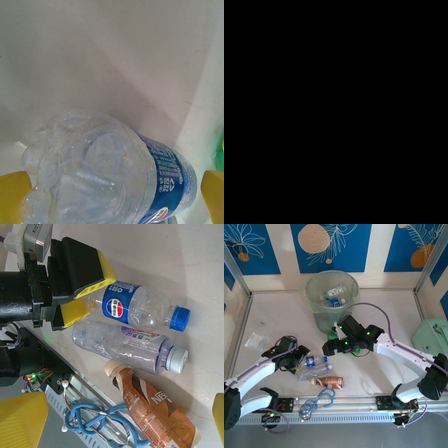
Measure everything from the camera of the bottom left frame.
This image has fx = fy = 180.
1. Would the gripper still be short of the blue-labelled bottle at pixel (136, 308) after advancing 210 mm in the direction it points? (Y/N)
N
